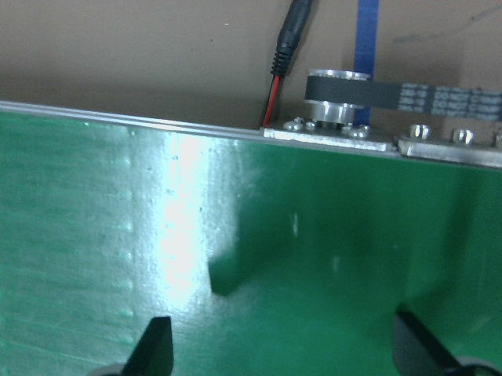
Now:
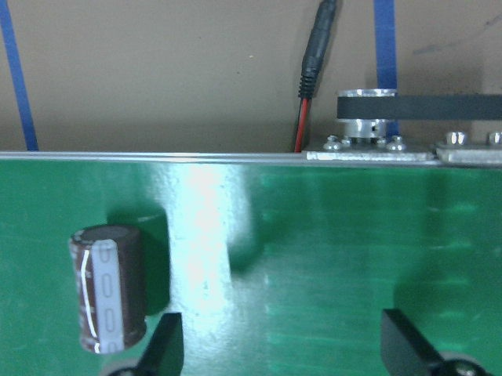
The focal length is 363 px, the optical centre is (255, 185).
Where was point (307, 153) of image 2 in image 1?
[265, 130]
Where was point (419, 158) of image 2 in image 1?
[378, 148]
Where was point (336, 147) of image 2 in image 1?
[296, 127]
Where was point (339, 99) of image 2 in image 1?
[309, 78]
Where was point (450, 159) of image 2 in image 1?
[409, 152]
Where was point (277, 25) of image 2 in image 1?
out of view
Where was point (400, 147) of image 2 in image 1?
[361, 135]
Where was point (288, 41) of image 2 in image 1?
[266, 12]
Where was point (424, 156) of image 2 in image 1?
[384, 146]
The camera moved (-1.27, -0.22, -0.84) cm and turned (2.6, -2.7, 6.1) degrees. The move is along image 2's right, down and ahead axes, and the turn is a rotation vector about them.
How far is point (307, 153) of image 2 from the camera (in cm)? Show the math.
In image 1: (265, 130)
Lens distortion: small
With the camera's turn undone = (265, 130) rotated by (-2.6, 2.7, -6.1) degrees = (277, 145)
Disparity in x = 277 − 307 = -30 px
Pixels from centre = 277 − 255 = 22 px
Depth = (focal length × move right − pixels from centre × move ahead) / disparity = (363 × (-1.27) − 22 × (-0.84)) / (-30) = (-461.01 − (-18.48)) / (-30) = -442.53 / (-30) = 14.8 cm
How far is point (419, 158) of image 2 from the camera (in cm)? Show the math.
In image 1: (378, 148)
Lens distortion: small
With the camera's turn undone = (378, 148) rotated by (-2.6, 2.7, -6.1) degrees = (393, 150)
Disparity in x = 393 − 419 = -26 px
Pixels from centre = 393 − 255 = 138 px
Depth = (focal length × move right − pixels from centre × move ahead) / disparity = (363 × (-1.27) − 138 × (-0.84)) / (-26) = (-461.01 − (-115.92)) / (-26) = -345.09 / (-26) = 13.3 cm
